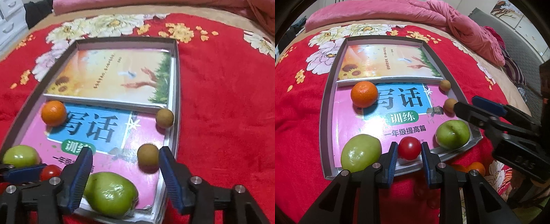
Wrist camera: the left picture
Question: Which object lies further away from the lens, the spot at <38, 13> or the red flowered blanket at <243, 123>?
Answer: the spot at <38, 13>

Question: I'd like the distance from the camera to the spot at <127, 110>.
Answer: 0.214m

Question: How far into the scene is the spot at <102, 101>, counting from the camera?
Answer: 0.212m

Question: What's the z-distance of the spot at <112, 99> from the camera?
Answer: 0.215m

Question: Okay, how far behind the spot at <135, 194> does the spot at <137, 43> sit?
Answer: 0.169m

